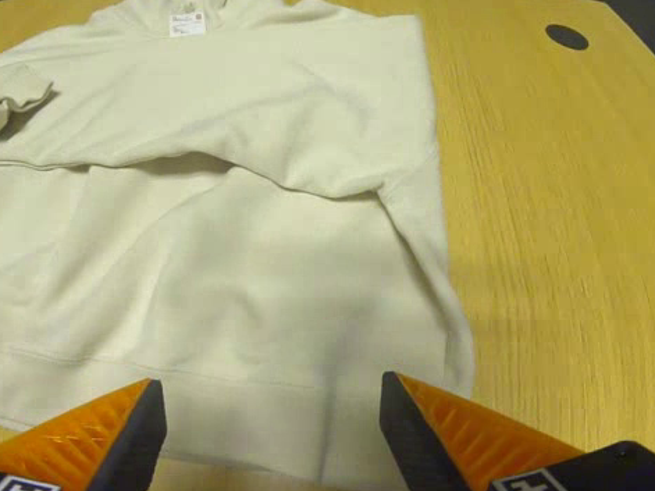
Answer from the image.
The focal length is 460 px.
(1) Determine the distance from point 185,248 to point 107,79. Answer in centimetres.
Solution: 23.3 centimetres
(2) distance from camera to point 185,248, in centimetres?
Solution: That's 25.0 centimetres.
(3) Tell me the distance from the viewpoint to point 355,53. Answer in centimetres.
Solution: Approximately 36.6 centimetres.
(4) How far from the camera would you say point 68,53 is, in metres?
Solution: Somewhere near 0.377 metres.
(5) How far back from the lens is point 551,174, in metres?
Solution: About 0.306 metres from the camera.
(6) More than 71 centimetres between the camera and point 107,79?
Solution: no
